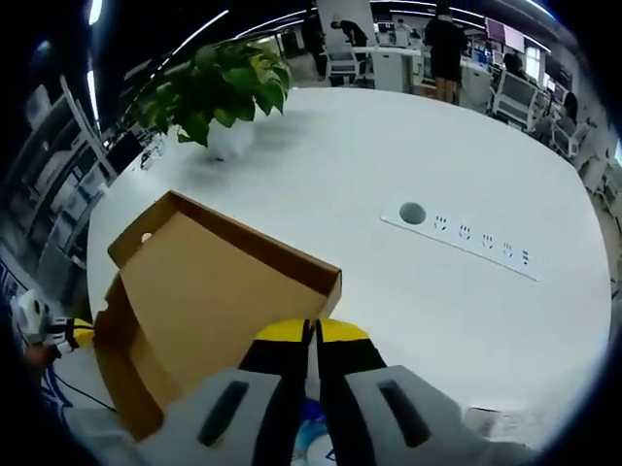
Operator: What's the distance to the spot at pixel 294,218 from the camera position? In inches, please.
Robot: It's about 12.4 in away.
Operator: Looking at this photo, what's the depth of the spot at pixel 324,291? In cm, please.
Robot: I'd say 16.4 cm.
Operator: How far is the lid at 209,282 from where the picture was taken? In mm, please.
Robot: Roughly 184 mm.
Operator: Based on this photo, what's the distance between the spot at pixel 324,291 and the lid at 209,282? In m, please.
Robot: About 0.116 m apart.
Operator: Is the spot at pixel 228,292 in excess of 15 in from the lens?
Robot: no
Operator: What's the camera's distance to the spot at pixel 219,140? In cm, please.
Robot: It's 42.9 cm away.
